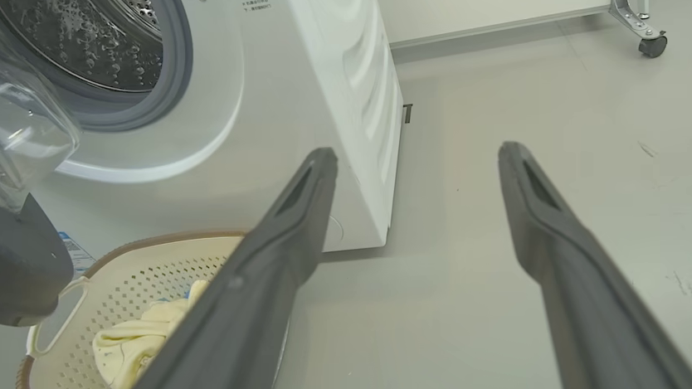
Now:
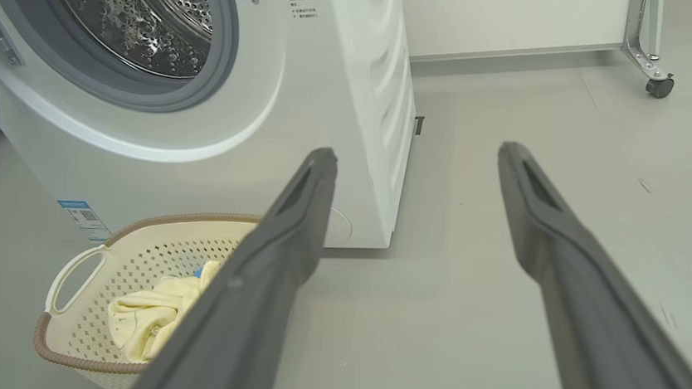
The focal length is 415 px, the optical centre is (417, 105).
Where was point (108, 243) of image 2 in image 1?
[88, 273]
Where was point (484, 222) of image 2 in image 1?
[484, 206]
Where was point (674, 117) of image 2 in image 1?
[670, 76]
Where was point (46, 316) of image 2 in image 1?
[28, 359]
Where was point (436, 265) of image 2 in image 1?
[437, 257]
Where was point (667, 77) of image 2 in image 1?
[659, 35]
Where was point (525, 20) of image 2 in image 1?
out of view
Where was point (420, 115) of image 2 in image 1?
[407, 103]
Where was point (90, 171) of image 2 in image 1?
[62, 200]
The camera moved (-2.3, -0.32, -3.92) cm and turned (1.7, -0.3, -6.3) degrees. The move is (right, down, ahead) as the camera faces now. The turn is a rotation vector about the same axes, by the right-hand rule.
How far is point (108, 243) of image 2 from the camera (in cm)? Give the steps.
Match in image 1: (88, 273)
Lens distortion: too large to triangulate
Depth: about 59.6 cm
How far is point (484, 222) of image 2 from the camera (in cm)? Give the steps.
Match in image 1: (484, 206)
Lens distortion: small
Without the rotation = (484, 206) rotated by (-1.7, 0.3, 6.3) degrees = (474, 226)
Disparity in x = 474 - 484 = -10 px
Pixels from centre = 474 - 417 = 57 px
Depth = (focal length * move right - pixels from centre * move ahead) / disparity = (415 * (-2.3) - 57 * (-3.92)) / (-10) = (-954.5 - (-223.44)) / (-10) = -731.06 / (-10) = 73.1 cm
